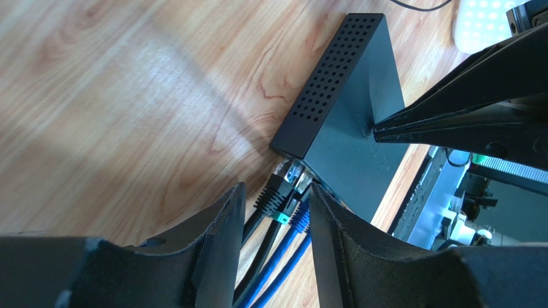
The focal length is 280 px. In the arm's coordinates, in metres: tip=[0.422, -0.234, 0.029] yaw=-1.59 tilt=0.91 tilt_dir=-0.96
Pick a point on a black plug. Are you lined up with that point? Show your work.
Black plug: pixel (273, 197)
Where the gripper would land if it went straight down: (274, 191)
Error right in the image ≈ -0.001 m
Error up in the image ≈ -0.004 m
Image right, in the arm's axes = (cos(yaw), sin(yaw)) = (cos(-1.59), sin(-1.59)) = (-0.019, -1.000)
Image up, in the arm's axes = (-sin(yaw), cos(yaw)) = (1.000, -0.019)
Move = error right * image right + error up * image up = -0.001 * (-0.019, -1.000) + (-0.004) * (1.000, -0.019) = (-0.004, 0.001) m
Goal = tip + move = (0.422, -0.234) + (-0.004, 0.001) = (0.418, -0.233) m
Length of the move = sqrt((-0.004)^2 + 0.001^2) = 0.004 m
Lined up (within 0.02 m)? 0.004 < 0.02, so yes
